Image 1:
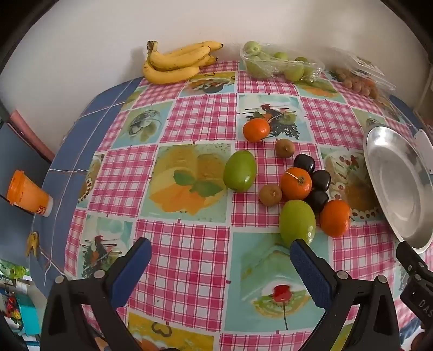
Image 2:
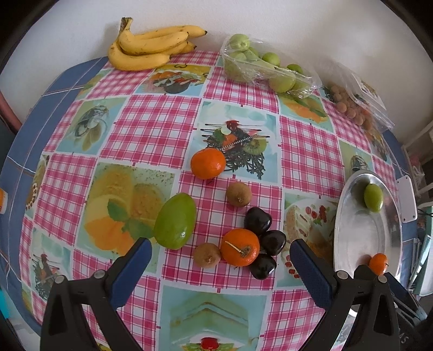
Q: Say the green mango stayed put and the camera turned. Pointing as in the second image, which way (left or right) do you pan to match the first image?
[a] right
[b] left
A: [b]
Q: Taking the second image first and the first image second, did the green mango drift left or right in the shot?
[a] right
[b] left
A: [a]
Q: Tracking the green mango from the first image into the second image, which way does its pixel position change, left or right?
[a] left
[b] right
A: [a]
